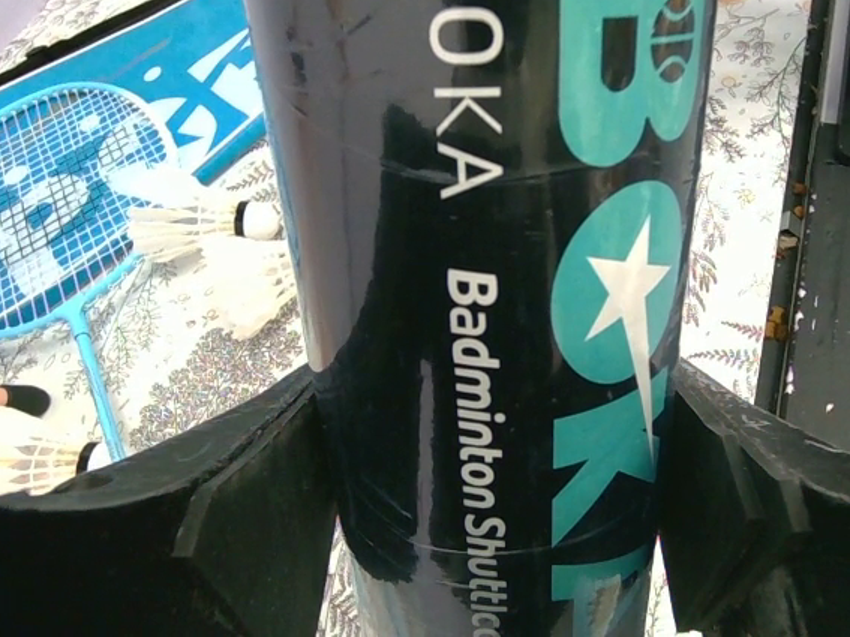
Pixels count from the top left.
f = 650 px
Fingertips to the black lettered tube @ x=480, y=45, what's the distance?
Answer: roughly 95 millimetres
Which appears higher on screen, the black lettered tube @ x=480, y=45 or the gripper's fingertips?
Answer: the black lettered tube @ x=480, y=45
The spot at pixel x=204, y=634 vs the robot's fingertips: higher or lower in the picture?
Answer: lower
